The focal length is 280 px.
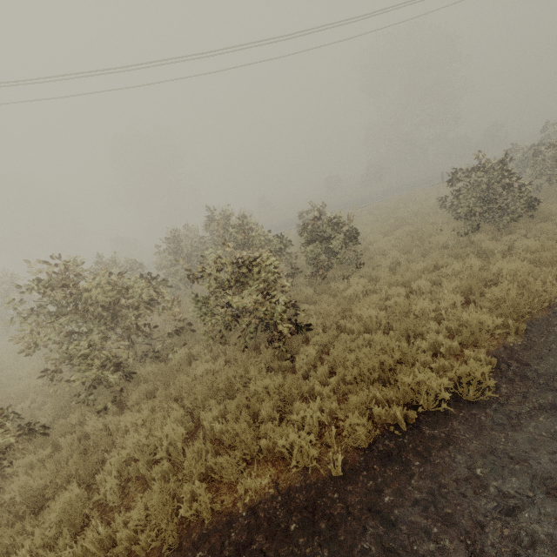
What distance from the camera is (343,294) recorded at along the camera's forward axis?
820cm

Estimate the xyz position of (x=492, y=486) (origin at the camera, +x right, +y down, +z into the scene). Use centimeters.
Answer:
(261, 254, 340)

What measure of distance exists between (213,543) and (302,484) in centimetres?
134

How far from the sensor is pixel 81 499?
4.51m

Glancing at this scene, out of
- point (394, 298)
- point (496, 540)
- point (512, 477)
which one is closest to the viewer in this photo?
point (496, 540)

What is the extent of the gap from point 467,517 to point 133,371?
739 centimetres

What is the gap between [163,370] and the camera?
7.02 m

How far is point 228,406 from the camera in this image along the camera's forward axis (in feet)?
16.7

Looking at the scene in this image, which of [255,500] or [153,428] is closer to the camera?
[255,500]

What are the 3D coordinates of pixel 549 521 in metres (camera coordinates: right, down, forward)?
(2.91, 2.61, 2.98)

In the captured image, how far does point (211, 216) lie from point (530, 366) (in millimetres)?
11691

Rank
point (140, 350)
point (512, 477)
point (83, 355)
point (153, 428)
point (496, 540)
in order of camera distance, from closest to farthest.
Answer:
point (496, 540)
point (512, 477)
point (153, 428)
point (83, 355)
point (140, 350)

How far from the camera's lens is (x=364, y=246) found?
516 inches

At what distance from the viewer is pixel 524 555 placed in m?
2.81

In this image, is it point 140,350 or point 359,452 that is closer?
point 359,452

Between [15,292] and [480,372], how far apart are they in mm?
21003

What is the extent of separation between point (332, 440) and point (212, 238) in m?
11.0

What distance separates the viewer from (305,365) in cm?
615

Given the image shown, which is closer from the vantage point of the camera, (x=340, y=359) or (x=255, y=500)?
(x=255, y=500)

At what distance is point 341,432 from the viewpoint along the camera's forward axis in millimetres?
4598

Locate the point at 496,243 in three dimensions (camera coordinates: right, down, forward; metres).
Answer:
(6.85, -1.11, 8.75)
